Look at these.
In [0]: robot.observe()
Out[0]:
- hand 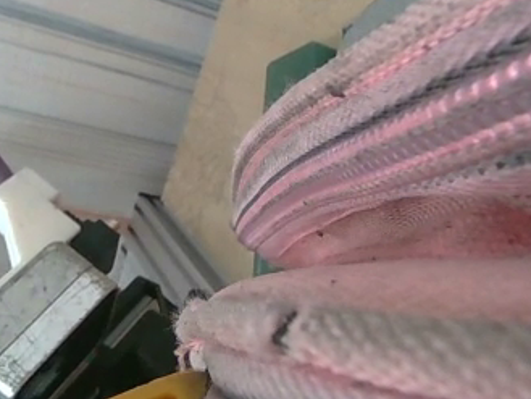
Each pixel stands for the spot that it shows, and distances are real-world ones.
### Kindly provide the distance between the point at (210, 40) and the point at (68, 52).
~16.4 cm.

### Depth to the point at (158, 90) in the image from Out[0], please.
~77.4 cm.

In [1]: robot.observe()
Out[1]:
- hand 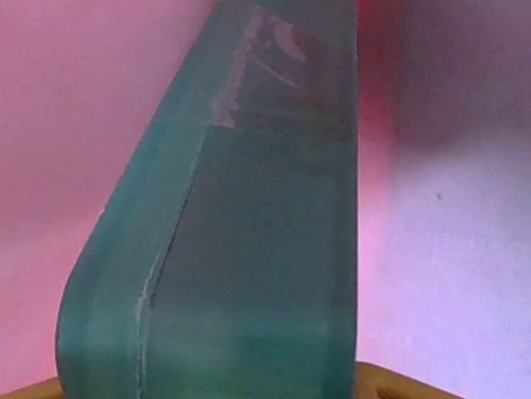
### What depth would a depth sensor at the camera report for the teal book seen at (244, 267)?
~6.4 cm.

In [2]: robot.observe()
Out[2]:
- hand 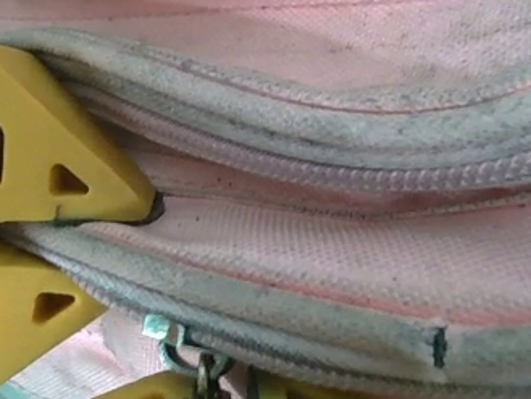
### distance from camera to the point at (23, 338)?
~8.7 cm.

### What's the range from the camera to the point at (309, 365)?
~8.2 cm.

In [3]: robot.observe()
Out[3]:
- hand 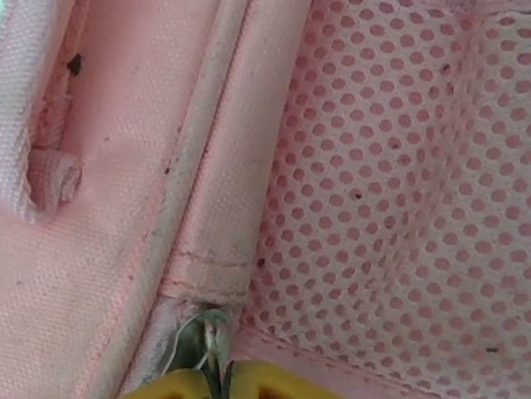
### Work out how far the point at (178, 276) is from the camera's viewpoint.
~9.2 cm.

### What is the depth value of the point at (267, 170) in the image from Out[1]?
~7.6 cm.

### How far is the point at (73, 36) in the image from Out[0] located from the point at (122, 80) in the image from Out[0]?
~7.8 cm.

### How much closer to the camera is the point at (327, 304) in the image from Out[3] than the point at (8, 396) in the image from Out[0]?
4.6 cm.

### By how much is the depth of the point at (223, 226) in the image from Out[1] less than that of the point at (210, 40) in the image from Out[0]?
64.1 cm.

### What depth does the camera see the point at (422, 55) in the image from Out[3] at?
~9.7 cm.

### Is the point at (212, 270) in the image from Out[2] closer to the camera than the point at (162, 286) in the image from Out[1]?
No.

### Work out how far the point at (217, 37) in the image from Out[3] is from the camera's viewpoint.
~8.7 cm.

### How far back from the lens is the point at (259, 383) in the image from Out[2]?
~8.5 cm.

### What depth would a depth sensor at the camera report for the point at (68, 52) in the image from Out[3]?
~10.0 cm.

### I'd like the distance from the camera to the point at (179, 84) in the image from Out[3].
~9.0 cm.

